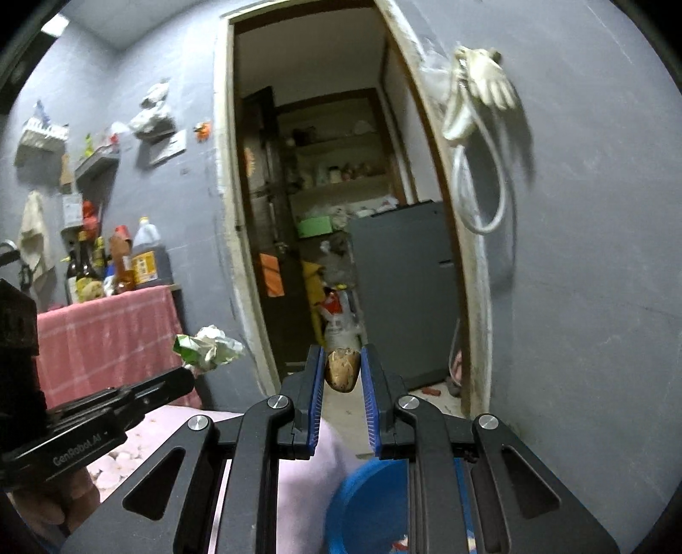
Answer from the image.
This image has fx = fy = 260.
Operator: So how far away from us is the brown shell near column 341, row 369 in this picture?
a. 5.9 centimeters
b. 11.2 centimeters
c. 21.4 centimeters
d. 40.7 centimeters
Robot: b.
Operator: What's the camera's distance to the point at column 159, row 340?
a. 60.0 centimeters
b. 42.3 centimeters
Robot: a.
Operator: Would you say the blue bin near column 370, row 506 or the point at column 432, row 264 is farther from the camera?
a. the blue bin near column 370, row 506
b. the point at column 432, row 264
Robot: b.
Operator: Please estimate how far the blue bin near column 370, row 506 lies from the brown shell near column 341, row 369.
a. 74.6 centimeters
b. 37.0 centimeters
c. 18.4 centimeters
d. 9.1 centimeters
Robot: b.
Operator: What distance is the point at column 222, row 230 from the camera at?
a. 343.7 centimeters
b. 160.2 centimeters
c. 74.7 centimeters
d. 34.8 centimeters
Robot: c.
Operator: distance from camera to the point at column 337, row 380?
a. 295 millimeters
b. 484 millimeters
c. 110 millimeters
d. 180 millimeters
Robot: c.
